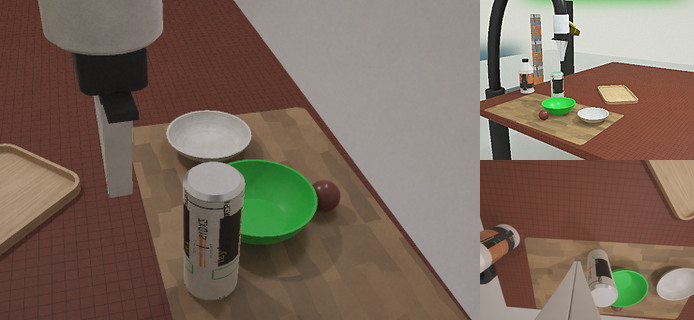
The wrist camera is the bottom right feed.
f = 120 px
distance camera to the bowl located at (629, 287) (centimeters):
34.4
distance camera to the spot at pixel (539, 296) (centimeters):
37.5
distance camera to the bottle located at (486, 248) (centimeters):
20.2
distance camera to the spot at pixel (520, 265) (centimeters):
33.1
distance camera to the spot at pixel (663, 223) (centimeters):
27.9
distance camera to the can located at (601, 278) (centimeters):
19.5
